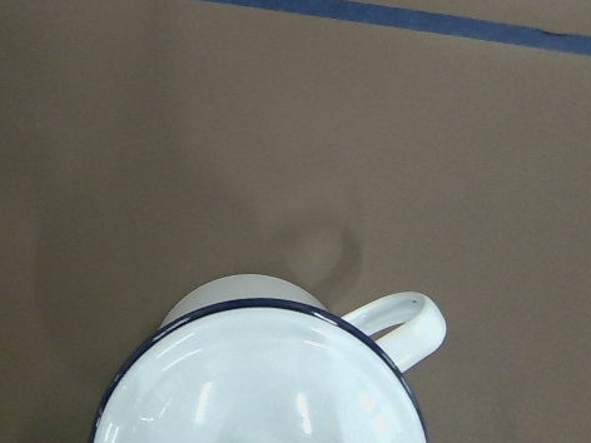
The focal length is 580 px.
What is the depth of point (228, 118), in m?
0.29
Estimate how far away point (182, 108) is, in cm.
28.6
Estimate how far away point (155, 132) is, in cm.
28.6
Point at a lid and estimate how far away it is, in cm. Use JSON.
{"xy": [249, 389], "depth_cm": 16.5}
